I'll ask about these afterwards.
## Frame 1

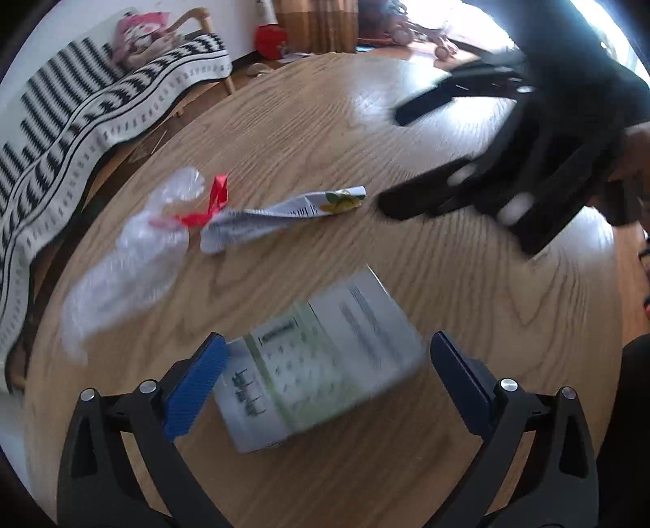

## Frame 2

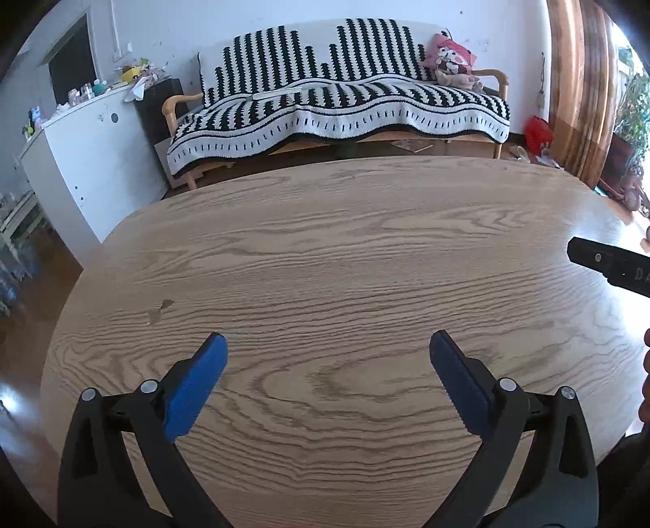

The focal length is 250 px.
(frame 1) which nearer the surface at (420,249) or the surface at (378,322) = surface at (378,322)
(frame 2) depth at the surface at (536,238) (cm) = 24.7
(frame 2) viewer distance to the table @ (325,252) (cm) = 27.1
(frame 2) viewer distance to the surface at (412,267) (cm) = 24.2
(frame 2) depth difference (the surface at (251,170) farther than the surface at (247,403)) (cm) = 128.4
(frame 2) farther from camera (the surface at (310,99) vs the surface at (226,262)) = surface at (310,99)
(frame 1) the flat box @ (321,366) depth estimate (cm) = 11.0
